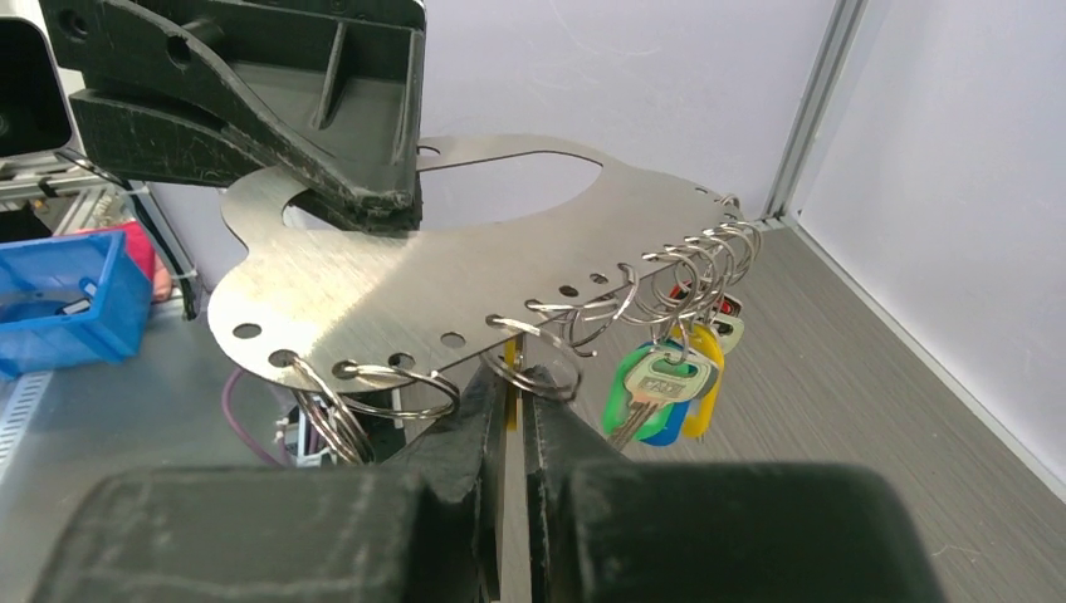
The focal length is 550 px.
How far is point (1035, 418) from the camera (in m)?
0.643
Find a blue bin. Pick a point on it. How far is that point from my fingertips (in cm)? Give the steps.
Where the fingertips would meet: at (515, 374), depth ≈ 14.9 cm
Blue bin: at (76, 288), depth ≈ 79.1 cm
Ahead = object depth - fingertip depth = 79.1 - 14.9 = 64.2 cm
Right of the fingertips ≈ -65.9 cm
Down from the fingertips ≈ -4.7 cm
Distance = √(ahead² + right² + down²) = √(64.2² + (-65.9)² + (-4.7)²) = 92.1 cm
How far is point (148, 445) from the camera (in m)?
0.663
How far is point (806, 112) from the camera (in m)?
0.886
